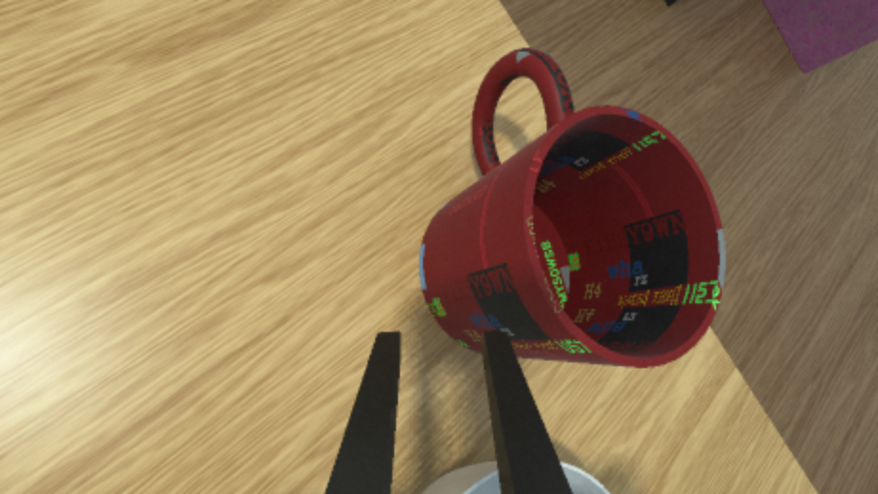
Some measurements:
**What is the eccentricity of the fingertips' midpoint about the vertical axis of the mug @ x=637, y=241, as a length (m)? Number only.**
0.080

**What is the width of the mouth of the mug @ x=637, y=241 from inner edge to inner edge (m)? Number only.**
0.080

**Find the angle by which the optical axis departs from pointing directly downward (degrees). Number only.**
27

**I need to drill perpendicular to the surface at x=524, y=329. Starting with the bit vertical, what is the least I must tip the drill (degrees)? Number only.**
89

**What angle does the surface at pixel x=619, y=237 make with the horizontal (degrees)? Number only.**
89

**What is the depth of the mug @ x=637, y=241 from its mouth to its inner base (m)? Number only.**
0.079

